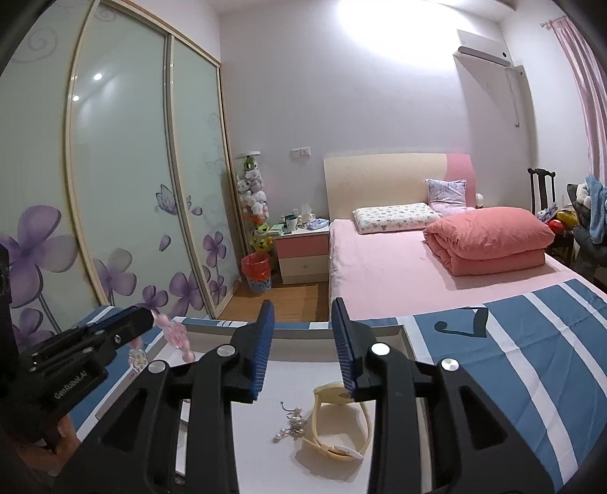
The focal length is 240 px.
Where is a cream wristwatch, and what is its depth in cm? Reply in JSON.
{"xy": [334, 395], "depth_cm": 18.3}
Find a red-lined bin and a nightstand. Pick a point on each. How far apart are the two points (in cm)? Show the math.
Red-lined bin: pixel (258, 272), depth ≈ 191.5 cm
Nightstand: pixel (302, 255), depth ≈ 194.4 cm
Offset across the image ≈ 38.8 cm
Depth offset = 194.4 - 191.5 = 2.9 cm
Total distance = √(offset across the image² + depth offset²) = √(38.8² + 2.9²) = 38.9 cm
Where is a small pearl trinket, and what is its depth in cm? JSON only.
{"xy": [292, 422], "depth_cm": 18.2}
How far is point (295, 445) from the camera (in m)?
0.156
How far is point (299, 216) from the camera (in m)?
2.116
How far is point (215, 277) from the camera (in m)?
1.743
